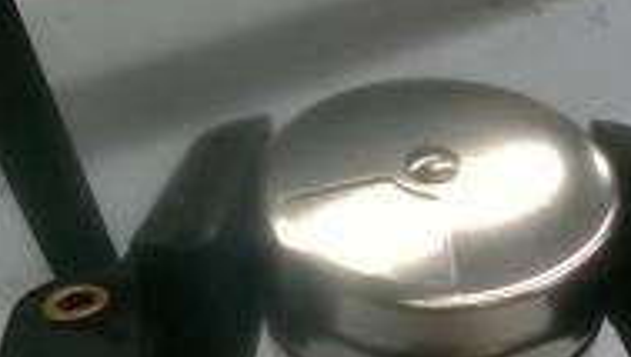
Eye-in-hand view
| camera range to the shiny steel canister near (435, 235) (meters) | 0.072 |
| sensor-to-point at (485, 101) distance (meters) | 0.089 |
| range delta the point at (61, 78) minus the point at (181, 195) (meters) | 0.181 |
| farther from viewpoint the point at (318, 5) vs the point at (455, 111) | point at (318, 5) |
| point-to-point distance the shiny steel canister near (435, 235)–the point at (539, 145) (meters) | 0.020 |
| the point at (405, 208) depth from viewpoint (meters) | 0.075 |
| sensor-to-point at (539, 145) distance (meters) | 0.082 |
